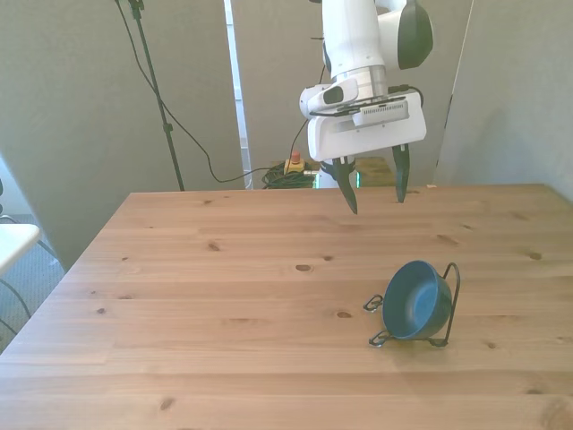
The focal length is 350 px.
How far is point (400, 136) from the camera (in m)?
0.584
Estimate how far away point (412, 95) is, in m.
0.579
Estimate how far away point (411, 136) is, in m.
0.588
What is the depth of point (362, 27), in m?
0.521
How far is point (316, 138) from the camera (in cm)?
55.6
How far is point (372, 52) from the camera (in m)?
0.535
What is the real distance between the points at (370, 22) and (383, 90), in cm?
9.9
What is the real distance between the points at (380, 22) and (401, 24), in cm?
3.5
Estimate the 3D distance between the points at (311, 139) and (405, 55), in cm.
21.8
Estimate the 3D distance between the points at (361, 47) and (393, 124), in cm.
12.9
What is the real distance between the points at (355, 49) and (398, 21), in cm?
11.8
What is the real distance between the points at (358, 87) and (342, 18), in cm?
10.1
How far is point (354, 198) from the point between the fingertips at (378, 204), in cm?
5.0
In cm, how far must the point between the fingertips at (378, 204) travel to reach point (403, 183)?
5.5
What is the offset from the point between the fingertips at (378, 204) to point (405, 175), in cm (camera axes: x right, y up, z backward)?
4.3, 5.0, 1.1
